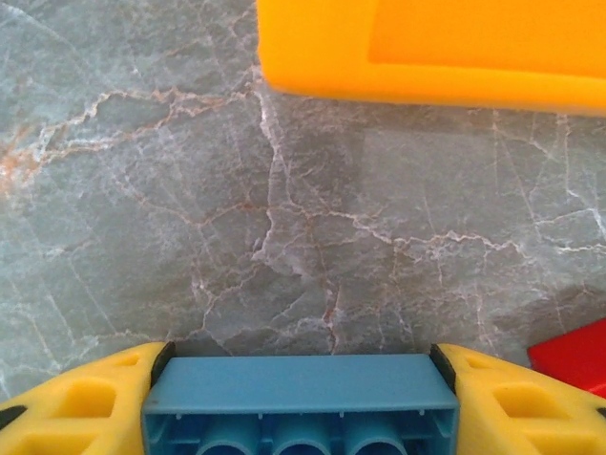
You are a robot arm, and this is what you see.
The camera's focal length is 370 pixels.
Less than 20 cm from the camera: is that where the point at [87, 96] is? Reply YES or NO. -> YES
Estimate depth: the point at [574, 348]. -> Depth: 9.1 cm.
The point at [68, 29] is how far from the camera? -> Around 8.3 cm.
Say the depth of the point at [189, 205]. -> Maybe 9.0 cm.
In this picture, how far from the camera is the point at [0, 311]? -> About 9.4 cm.
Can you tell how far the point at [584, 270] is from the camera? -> Its depth is about 9.4 cm.
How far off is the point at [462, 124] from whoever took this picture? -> I'd say 8.7 cm.
